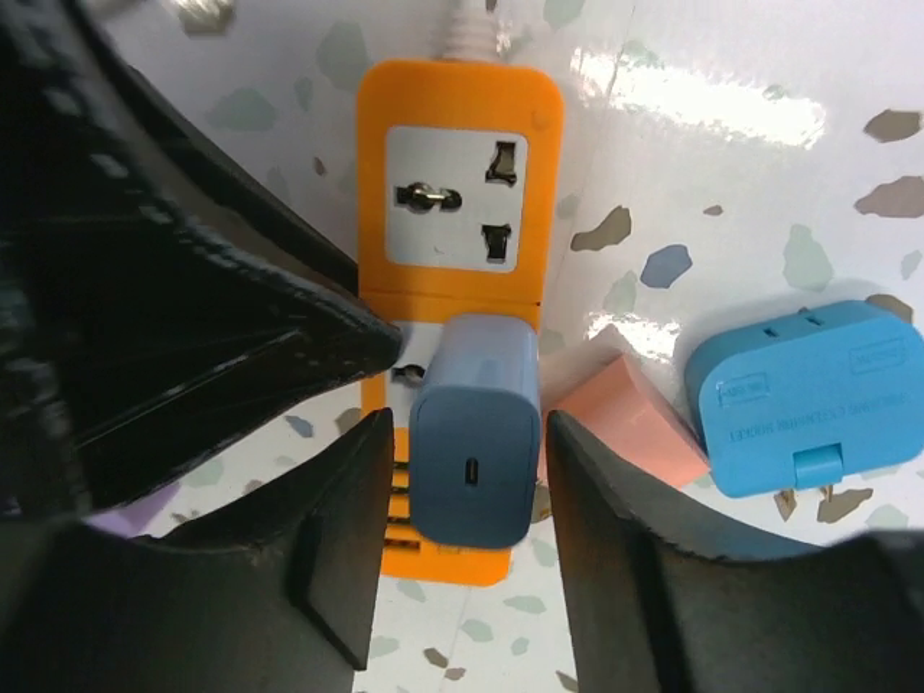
in the image, relative to the pink block near 628,419, is the orange power strip left or right? Answer: left
To get the pink block near 628,419 over to the blue adapter, would it have to go right or left in the image? Answer: right
In the displayed image, does the blue adapter lie down or up relative to the orange power strip? Answer: down
Horizontal direction for moving the blue-grey plug to the blue adapter? (left/right) Answer: right
When the orange power strip is moved to the blue-grey plug, is the motion up or down in the image? Answer: down
Would moving the gripper ahead by 2.9 cm leave its fingertips short of the blue adapter? True or false? Answer: False.
moving the gripper 7 cm forward: do the fingertips end up past the orange power strip? True or false? Answer: True.
